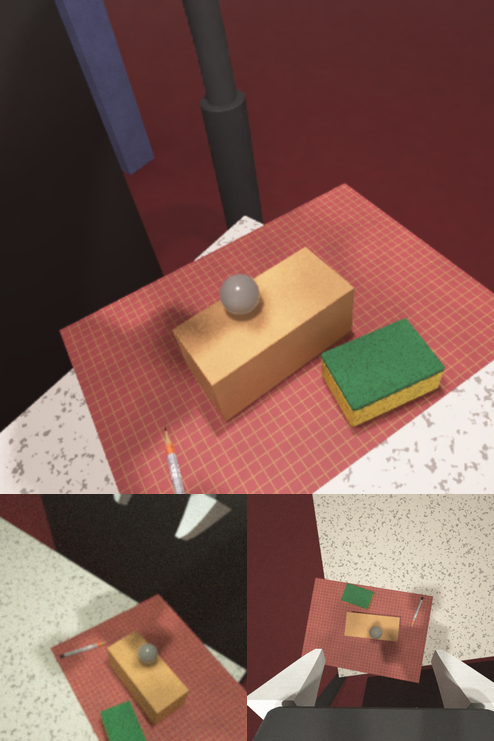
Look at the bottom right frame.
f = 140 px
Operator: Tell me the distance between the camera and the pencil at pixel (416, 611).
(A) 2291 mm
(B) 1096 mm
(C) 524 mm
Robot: C
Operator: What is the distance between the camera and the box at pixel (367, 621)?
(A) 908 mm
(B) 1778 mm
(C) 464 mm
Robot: C
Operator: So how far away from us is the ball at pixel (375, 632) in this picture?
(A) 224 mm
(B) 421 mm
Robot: B
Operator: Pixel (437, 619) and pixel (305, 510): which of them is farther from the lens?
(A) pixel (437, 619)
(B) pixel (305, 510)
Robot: B
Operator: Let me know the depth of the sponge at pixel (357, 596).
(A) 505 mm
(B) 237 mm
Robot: A
